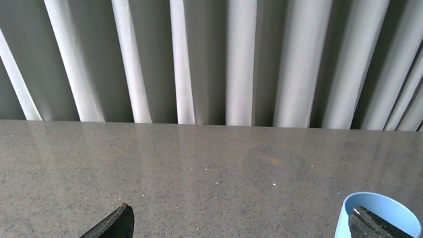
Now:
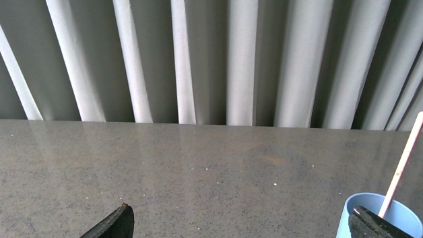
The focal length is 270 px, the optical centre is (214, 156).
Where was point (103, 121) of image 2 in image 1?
[102, 121]
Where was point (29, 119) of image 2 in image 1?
[28, 119]
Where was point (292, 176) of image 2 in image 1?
[291, 177]
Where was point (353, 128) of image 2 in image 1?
[352, 128]
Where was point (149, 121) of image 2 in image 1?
[149, 121]
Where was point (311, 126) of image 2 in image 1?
[310, 126]
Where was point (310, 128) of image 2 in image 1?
[309, 128]
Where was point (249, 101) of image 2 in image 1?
[248, 101]
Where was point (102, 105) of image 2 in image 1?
[101, 105]
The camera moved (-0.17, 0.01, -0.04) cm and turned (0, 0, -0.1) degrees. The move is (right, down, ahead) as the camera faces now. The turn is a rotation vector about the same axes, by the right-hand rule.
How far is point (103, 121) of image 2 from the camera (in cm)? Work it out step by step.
In image 1: (102, 121)
Lens distortion: small
Corrected for the turn = (102, 121) rotated by (0, 0, 0.1) degrees = (102, 121)
Parallax in x = 102 - 103 = -1 px, too small to triangulate
Estimated depth: about 73.2 cm
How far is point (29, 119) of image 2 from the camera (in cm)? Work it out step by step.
In image 1: (28, 119)
Lens distortion: small
Corrected for the turn = (28, 119) rotated by (0, 0, 0.1) degrees = (28, 119)
Parallax in x = 28 - 29 = -1 px, too small to triangulate
Estimated depth: about 73.7 cm
